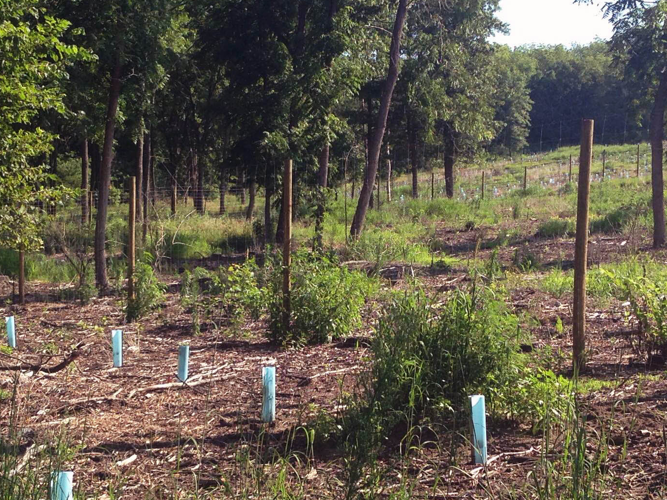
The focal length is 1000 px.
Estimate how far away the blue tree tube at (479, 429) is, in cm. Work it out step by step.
Endpoints: (477, 393), (481, 466)
Actual span ≈ 38.6 cm
Apparent span = sqrt((481 - 477)^2 + (466 - 393)^2) = 73 px
Distance = focal length * actual span / apparent span = 1000 * 38.6 / 73 = 528.8 cm
